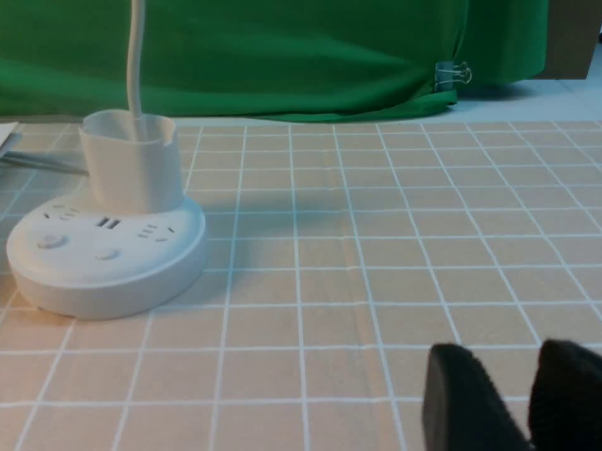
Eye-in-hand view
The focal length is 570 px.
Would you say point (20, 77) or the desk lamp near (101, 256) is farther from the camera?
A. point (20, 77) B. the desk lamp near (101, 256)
A.
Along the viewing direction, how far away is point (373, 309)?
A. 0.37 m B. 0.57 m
A.
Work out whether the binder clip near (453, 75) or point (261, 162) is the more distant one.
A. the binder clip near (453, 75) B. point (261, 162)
A.
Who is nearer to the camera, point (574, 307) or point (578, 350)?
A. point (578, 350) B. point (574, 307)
A.
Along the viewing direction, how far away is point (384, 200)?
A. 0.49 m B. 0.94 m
A.
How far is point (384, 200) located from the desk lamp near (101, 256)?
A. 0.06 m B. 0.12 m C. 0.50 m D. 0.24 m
D.
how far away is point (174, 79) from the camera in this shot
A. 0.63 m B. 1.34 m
A.
